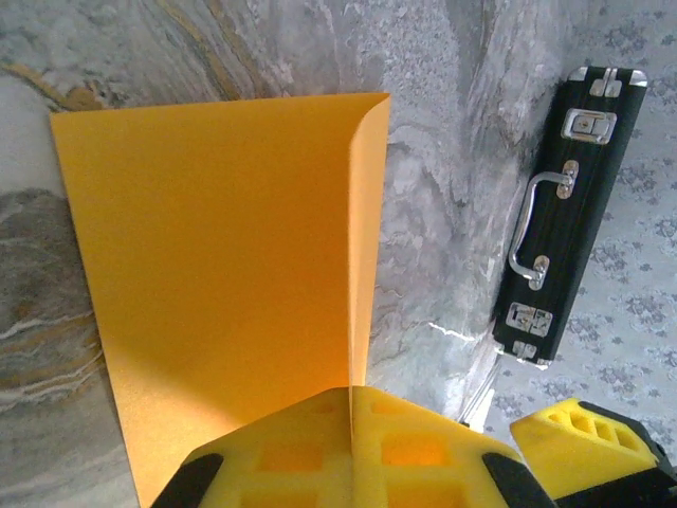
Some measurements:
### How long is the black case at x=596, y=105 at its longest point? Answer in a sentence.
It's 29.0cm long.

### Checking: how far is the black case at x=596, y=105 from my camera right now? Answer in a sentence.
The black case at x=596, y=105 sits about 37.0cm away.

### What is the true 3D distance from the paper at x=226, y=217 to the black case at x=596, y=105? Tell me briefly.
Somewhere around 40.6cm.

